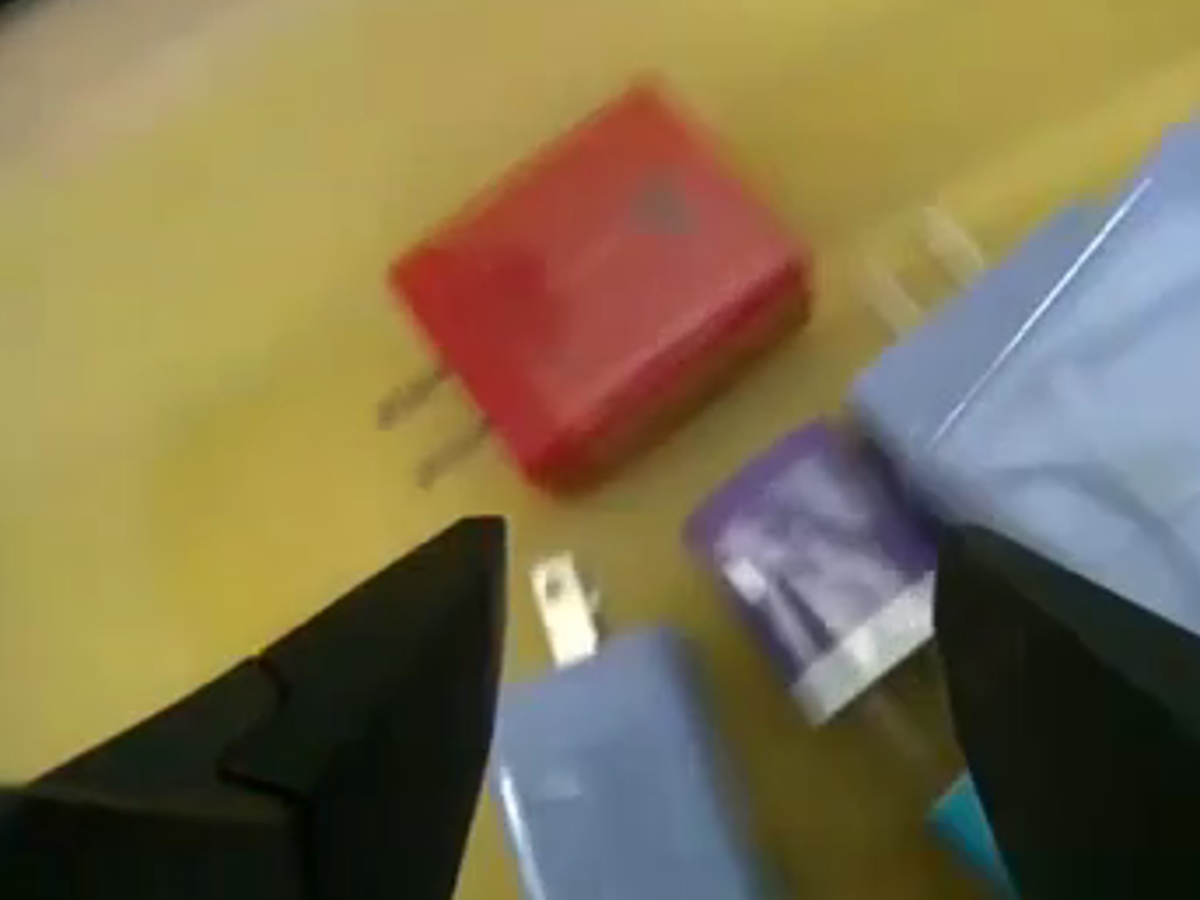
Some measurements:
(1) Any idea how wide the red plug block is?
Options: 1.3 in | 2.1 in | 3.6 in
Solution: 2.1 in
